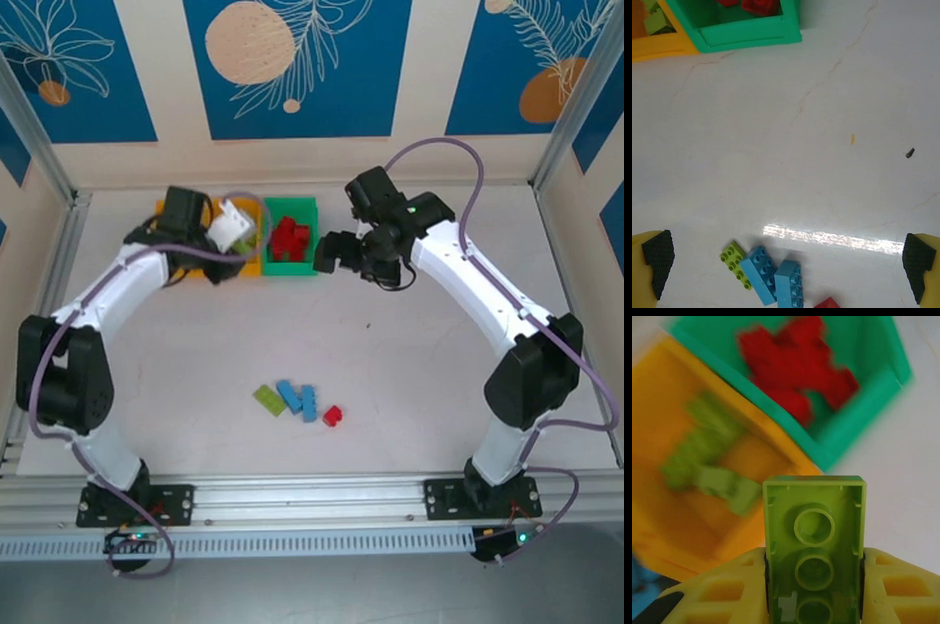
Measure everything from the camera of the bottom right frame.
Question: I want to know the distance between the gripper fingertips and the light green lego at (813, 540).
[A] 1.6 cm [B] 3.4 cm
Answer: [A]

